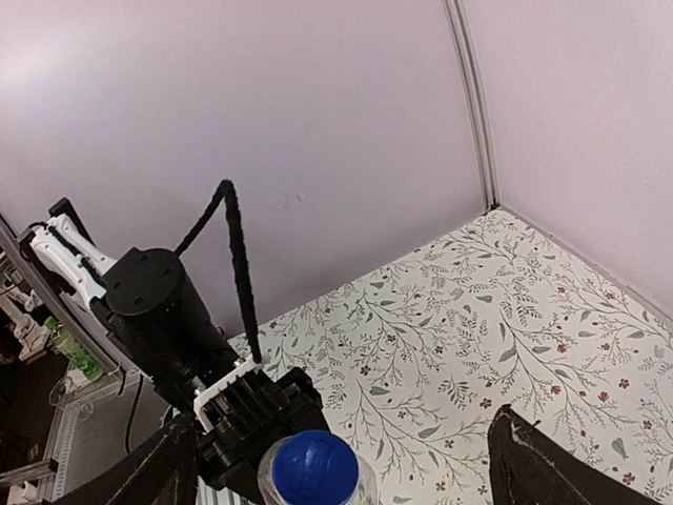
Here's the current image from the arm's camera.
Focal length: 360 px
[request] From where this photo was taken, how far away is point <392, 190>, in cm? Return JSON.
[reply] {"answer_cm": 77.1}
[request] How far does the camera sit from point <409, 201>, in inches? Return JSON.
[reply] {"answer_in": 31.3}
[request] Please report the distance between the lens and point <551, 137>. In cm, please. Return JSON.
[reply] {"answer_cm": 56.1}
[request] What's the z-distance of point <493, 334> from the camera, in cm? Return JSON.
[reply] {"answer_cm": 54.1}
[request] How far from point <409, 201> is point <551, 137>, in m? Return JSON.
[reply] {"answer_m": 0.346}
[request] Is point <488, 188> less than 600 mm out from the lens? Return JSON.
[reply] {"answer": false}
